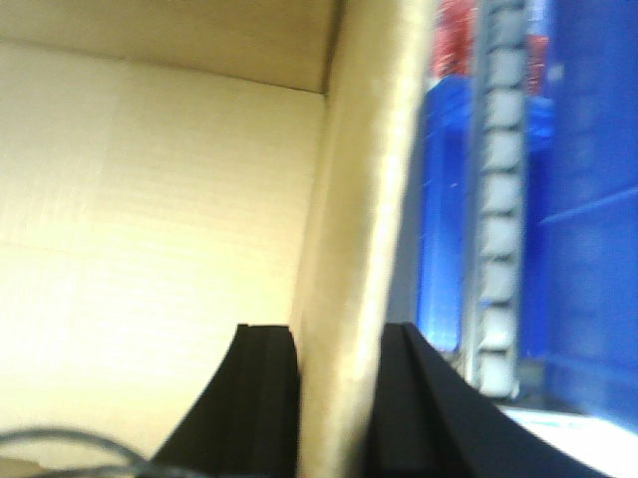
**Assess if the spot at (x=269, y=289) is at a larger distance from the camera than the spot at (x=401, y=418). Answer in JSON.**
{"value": true}

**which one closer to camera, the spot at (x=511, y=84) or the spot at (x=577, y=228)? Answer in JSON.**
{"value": "spot at (x=577, y=228)"}

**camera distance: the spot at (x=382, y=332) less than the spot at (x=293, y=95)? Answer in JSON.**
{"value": true}

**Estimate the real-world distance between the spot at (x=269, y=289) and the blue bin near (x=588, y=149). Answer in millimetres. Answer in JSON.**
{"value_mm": 231}

